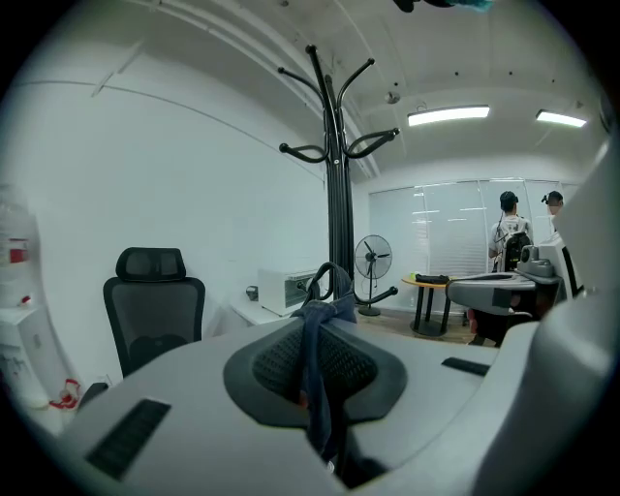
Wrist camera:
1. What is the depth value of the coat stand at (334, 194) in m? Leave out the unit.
0.31
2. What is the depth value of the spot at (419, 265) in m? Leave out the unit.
2.36
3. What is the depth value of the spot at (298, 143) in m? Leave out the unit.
1.69
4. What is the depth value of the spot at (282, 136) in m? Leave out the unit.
1.45
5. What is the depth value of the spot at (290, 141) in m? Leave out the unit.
1.56
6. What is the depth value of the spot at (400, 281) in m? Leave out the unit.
2.55
